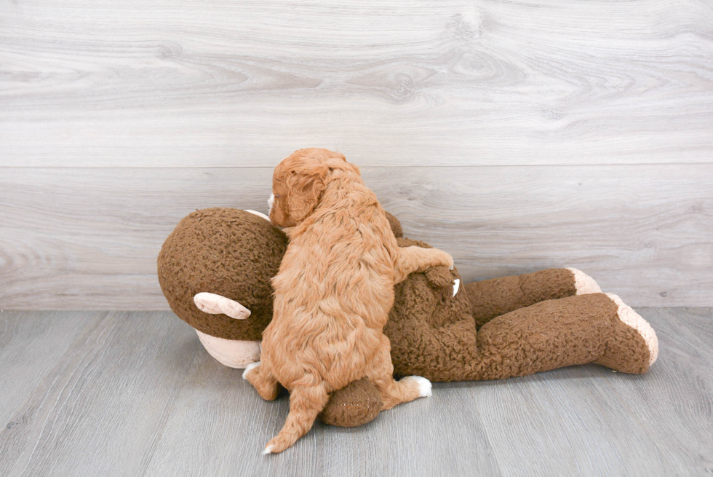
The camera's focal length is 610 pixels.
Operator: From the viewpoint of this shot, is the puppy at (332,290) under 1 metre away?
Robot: yes
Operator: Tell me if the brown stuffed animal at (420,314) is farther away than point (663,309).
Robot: no
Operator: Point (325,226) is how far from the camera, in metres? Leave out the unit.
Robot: 0.586
